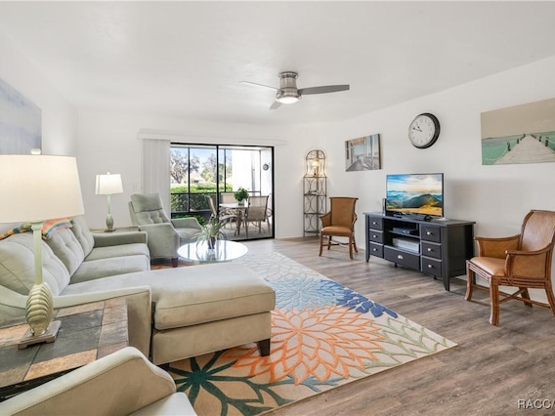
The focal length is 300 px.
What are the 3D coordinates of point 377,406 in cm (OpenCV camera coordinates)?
(55, 109, 164)

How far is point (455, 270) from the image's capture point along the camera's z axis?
3.44 metres

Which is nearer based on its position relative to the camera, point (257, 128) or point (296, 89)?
point (296, 89)

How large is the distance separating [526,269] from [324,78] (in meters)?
2.70

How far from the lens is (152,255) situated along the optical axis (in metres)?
4.20

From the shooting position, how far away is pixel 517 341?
2278 mm

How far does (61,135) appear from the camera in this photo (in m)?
3.91

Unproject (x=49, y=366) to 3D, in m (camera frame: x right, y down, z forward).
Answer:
(-0.81, 0.57, 1.07)

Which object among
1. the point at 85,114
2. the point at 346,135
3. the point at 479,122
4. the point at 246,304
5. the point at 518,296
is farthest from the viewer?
the point at 346,135

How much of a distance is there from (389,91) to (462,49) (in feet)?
4.21

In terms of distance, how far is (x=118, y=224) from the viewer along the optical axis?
518 cm

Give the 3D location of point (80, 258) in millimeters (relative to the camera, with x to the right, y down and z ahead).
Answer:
(-1802, 461, 2736)

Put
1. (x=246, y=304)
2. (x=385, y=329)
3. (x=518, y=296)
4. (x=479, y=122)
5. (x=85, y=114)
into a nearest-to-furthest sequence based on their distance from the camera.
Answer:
(x=246, y=304), (x=385, y=329), (x=518, y=296), (x=479, y=122), (x=85, y=114)

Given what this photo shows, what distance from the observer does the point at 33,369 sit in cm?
105

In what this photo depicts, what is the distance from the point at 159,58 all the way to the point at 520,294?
4.20m

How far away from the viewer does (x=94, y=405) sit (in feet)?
2.97

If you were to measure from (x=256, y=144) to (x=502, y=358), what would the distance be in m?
5.08

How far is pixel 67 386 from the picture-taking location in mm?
870

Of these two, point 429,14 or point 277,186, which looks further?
point 277,186

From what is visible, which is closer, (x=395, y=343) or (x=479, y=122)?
(x=395, y=343)

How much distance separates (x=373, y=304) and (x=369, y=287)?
0.51m

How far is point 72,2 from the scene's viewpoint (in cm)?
200

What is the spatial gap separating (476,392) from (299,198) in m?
5.09
